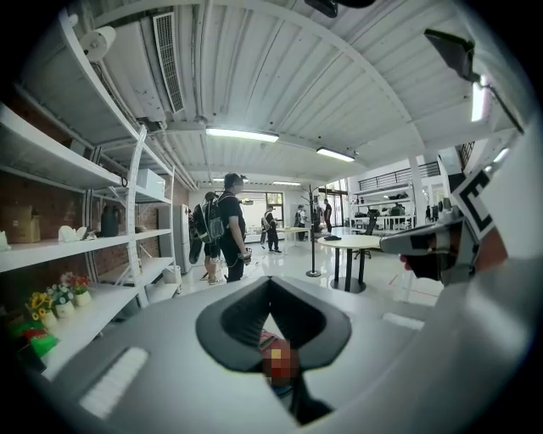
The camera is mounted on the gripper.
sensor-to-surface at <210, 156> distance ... 2.91 meters
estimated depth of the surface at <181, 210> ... 2.20 meters
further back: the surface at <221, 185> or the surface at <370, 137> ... The surface at <221, 185>
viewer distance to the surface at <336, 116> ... 1.69 meters
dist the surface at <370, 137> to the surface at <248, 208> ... 4.47 meters
